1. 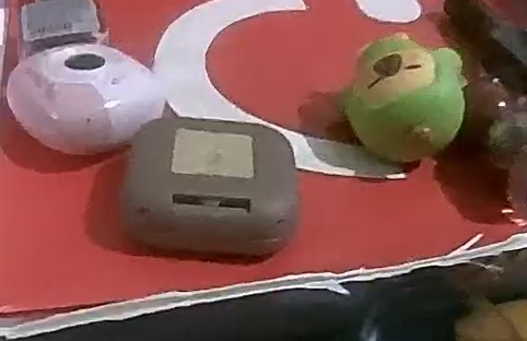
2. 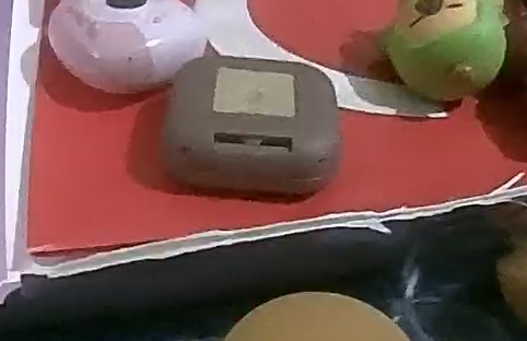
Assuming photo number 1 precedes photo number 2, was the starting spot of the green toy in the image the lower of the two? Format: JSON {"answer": "yes"}
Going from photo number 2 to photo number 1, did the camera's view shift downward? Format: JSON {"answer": "no"}
